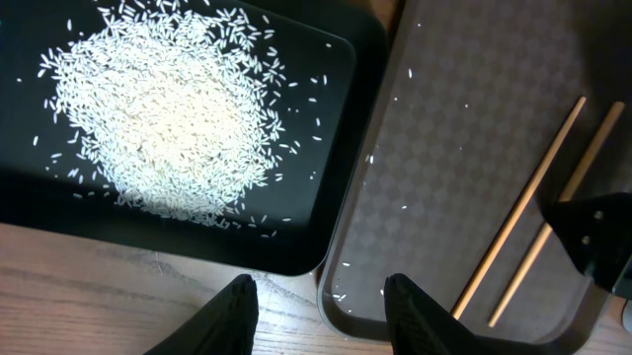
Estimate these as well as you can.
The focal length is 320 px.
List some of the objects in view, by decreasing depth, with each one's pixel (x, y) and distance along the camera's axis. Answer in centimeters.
gray baking tray: [474, 95], 26.5 cm
black rectangular tray: [337, 53], 24.0 cm
black plastic part: [595, 234], 23.1 cm

